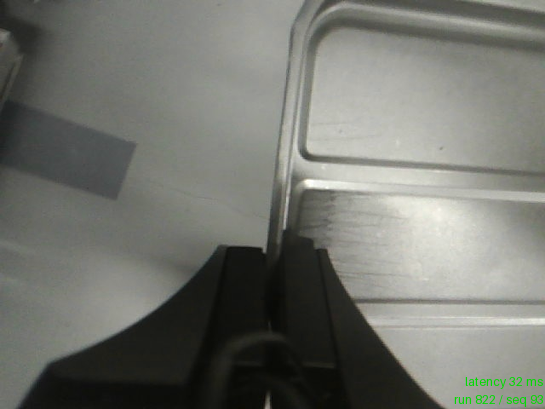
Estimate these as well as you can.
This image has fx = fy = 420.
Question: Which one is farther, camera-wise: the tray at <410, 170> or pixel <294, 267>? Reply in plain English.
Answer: The tray at <410, 170> is the more distant one.

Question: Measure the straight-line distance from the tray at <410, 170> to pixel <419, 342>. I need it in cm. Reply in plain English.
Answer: Best guess: 6.5 cm.

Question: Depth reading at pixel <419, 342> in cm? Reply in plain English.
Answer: About 15.8 cm.

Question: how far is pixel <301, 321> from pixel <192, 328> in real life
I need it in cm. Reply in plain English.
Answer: That's roughly 2.2 cm.

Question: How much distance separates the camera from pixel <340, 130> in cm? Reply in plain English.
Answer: Close to 14.3 cm.

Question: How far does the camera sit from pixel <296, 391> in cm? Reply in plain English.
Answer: Pixel <296, 391> sits about 7.2 cm away.

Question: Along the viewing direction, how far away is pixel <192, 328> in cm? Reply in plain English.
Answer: 7.5 cm, roughly.

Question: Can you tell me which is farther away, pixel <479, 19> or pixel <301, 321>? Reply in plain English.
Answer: Pixel <479, 19> is the more distant one.

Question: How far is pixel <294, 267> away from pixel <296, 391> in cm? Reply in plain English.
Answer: Somewhere around 3.6 cm.

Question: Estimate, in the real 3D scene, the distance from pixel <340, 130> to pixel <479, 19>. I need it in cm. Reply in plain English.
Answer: Around 6.1 cm.

